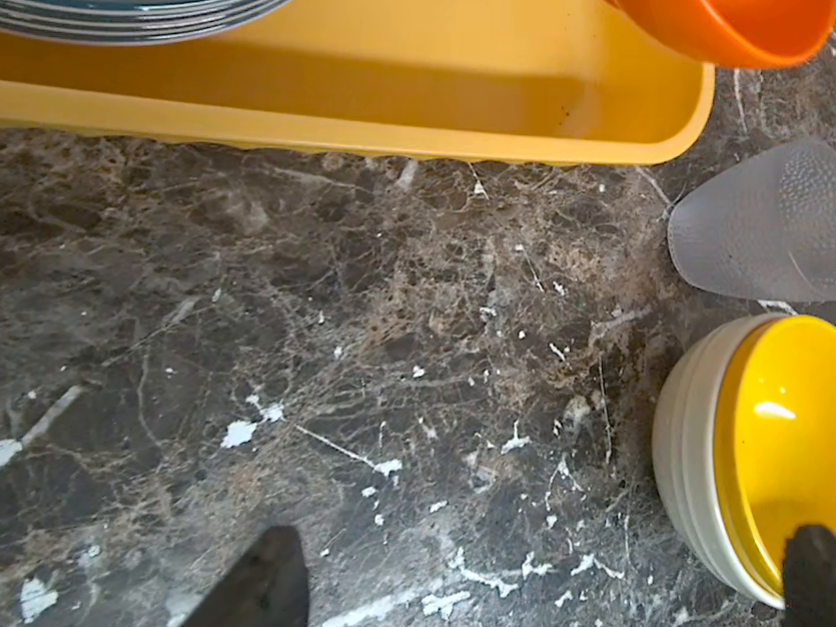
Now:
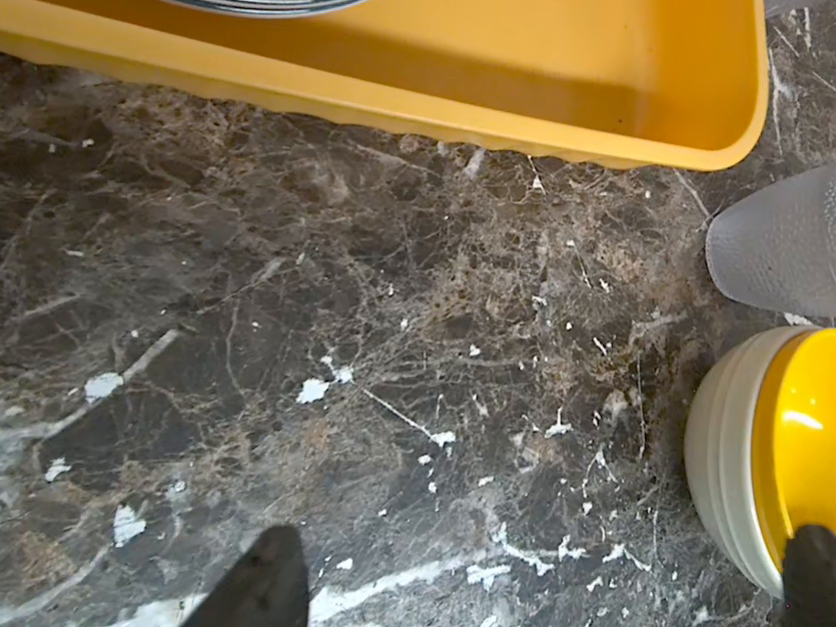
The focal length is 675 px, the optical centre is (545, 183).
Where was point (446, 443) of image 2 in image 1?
[391, 471]
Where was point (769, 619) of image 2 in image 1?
[755, 613]
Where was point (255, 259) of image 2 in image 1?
[166, 301]
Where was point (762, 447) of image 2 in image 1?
[724, 445]
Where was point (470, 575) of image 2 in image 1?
[425, 606]
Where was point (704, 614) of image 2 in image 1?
[684, 615]
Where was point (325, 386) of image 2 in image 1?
[253, 426]
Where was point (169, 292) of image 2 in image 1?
[69, 347]
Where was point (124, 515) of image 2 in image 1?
[32, 588]
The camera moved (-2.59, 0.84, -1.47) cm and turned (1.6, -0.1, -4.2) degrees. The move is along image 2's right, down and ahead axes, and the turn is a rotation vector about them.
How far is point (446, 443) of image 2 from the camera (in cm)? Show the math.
In image 1: (391, 471)
Lens distortion: small, but non-square pixels can throw off triangulation
Depth ≈ 26.8 cm
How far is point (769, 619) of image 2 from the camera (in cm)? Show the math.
In image 1: (755, 613)
Lens distortion: small, but non-square pixels can throw off triangulation
Depth ≈ 36.3 cm
